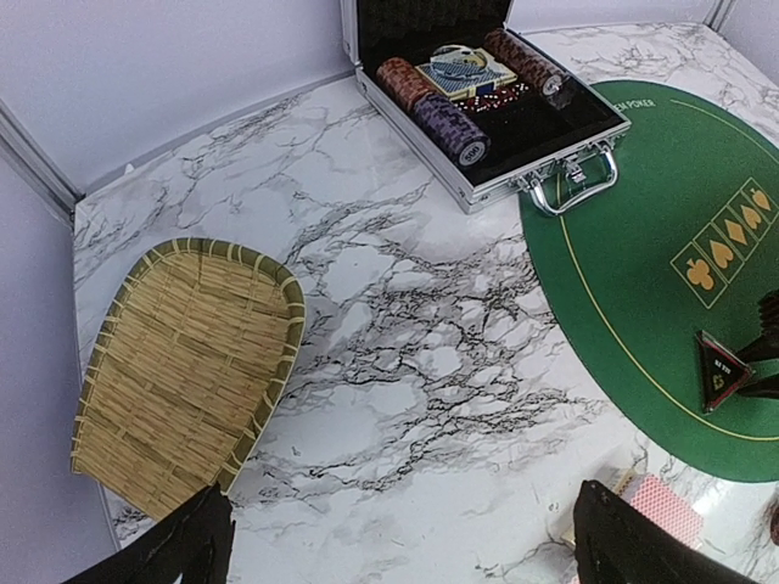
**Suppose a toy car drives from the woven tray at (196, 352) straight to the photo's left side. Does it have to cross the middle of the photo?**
no

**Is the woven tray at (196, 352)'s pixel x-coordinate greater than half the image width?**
no

